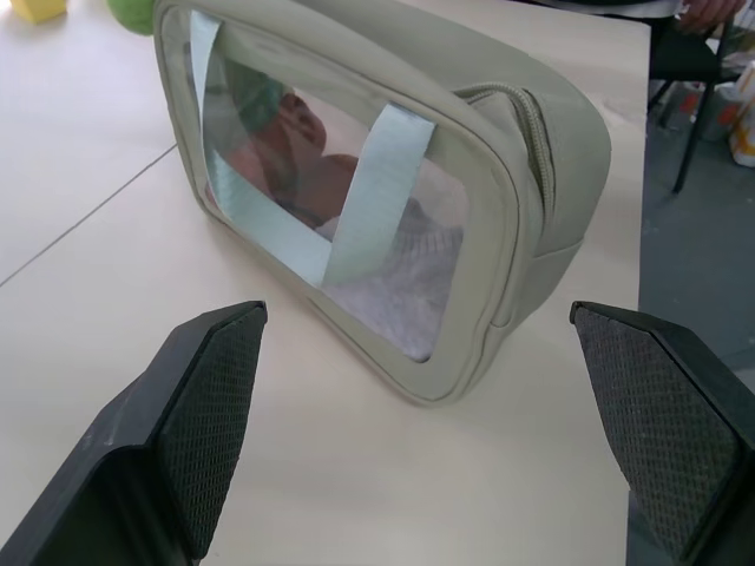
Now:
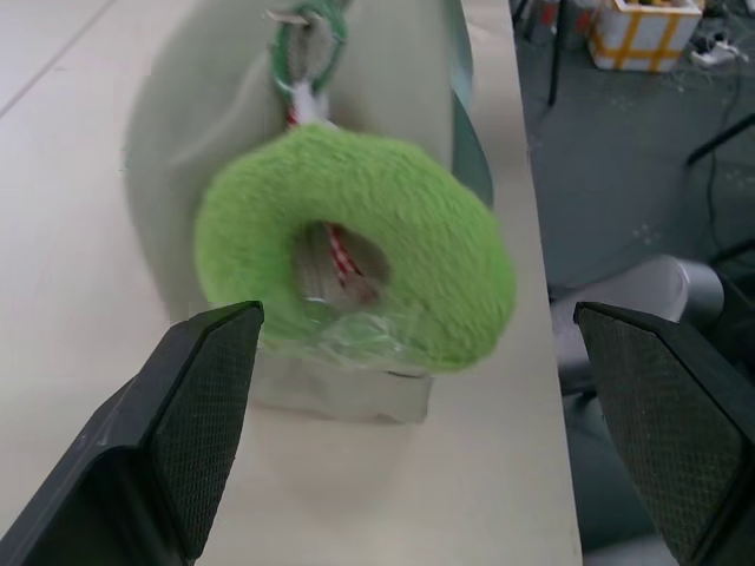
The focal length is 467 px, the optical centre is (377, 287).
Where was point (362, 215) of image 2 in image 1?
moved
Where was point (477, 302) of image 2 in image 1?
moved
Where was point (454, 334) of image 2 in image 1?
moved
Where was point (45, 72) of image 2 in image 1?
hidden
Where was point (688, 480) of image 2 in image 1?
on the gripper
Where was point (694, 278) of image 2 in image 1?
out of view
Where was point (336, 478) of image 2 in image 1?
[412, 478]
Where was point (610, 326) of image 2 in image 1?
on the gripper
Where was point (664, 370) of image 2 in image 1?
on the gripper
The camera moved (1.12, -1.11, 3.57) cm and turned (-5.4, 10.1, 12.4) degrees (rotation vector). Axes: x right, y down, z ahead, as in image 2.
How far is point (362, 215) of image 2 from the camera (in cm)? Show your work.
Same point in image 1: it moved, so can't triangulate
Depth ≈ 10.2 cm
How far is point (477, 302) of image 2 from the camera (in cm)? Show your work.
Same point in image 1: it moved, so can't triangulate
Depth ≈ 10.2 cm
